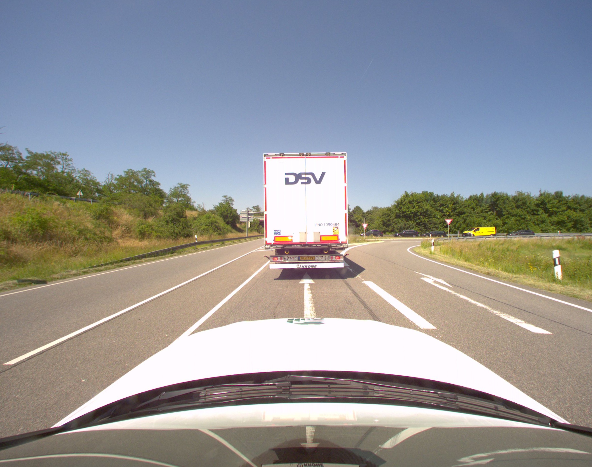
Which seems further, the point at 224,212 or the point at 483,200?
the point at 224,212

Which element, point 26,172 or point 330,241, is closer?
point 330,241

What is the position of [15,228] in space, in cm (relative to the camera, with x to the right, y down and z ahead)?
(-1535, -29, 1306)

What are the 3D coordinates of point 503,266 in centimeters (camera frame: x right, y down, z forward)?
(916, 143, 990)

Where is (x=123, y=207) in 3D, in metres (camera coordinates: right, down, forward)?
(-21.24, -3.15, 28.95)

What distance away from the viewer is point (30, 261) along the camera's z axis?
990 cm

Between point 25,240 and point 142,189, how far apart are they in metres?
51.6

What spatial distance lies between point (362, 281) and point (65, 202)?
25.1m

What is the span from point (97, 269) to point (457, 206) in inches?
2347

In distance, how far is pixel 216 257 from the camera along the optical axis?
14.2 metres

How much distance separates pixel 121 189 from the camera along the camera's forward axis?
2380 inches

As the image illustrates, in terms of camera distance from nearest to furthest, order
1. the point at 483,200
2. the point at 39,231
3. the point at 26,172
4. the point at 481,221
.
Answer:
the point at 39,231 → the point at 26,172 → the point at 481,221 → the point at 483,200

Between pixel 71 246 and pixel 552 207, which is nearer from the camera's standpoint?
pixel 71 246

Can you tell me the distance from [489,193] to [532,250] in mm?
33130

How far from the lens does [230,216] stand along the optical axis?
72.1 metres

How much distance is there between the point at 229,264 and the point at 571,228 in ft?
237

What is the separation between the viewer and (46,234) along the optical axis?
13.5 metres

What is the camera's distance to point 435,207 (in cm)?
5192

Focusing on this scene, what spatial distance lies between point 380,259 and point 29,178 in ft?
125

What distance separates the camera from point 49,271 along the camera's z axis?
8293 millimetres

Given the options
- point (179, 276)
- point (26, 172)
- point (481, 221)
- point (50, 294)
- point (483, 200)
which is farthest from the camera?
point (483, 200)

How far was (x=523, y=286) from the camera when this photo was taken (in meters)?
6.21

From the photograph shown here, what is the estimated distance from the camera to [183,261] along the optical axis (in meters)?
12.5
